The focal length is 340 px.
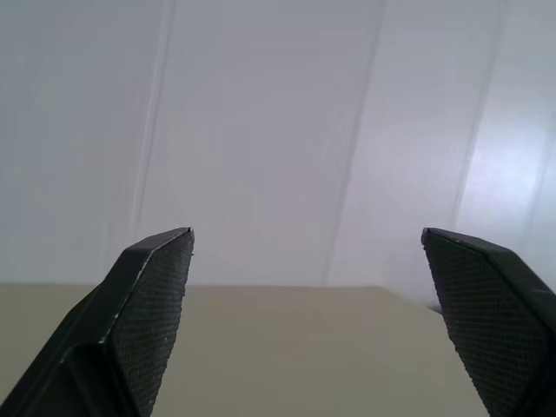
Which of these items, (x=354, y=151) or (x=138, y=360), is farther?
(x=354, y=151)

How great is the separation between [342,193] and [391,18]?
1.265 feet

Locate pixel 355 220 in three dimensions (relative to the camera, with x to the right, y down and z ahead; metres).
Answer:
(0.171, 0.022, 0.748)

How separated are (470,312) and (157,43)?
1.814ft

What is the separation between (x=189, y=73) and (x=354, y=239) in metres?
0.47

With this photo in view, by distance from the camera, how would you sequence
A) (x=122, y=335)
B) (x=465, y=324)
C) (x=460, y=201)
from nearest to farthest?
(x=122, y=335)
(x=465, y=324)
(x=460, y=201)

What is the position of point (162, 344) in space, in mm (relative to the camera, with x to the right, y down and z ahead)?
(-27, 31, 79)

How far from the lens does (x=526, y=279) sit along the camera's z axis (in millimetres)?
67

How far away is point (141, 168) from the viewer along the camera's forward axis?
0.52m

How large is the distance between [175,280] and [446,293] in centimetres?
7.2

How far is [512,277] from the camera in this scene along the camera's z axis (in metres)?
0.07

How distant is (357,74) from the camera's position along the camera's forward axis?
0.70m

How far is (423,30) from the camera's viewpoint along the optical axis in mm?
744

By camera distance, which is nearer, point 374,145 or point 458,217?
point 374,145

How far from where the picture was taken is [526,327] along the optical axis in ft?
0.20

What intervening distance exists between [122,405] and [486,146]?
102.5cm

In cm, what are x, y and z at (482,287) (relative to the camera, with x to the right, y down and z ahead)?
(4.5, 1.7, 7.4)

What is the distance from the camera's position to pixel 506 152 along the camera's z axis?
92.5 cm

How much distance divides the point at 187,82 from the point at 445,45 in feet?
1.99

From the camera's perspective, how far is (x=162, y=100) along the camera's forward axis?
1.700 feet

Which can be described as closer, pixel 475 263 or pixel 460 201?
pixel 475 263

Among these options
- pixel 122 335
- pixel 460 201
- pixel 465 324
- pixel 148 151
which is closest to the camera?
pixel 122 335

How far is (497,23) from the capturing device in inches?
32.08
